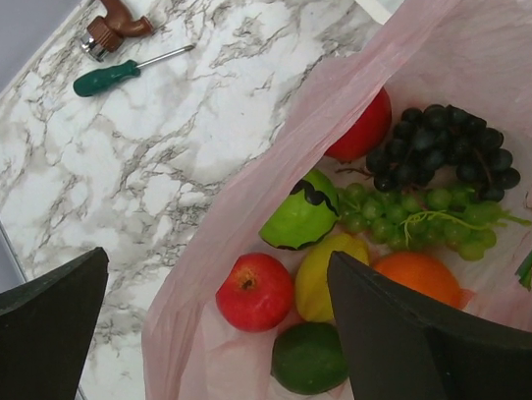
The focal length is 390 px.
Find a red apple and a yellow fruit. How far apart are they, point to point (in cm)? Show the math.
Red apple: pixel (255, 296), depth ≈ 35.2 cm
Yellow fruit: pixel (314, 308), depth ≈ 35.5 cm
Gap across the image ≈ 5.6 cm
Depth gap = 35.5 − 35.2 = 0.3 cm
Distance = √(gap across the image² + depth gap²) = √(5.6² + 0.3²) = 5.6 cm
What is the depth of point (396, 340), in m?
0.09
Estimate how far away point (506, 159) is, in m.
0.29
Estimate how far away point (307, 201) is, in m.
0.32
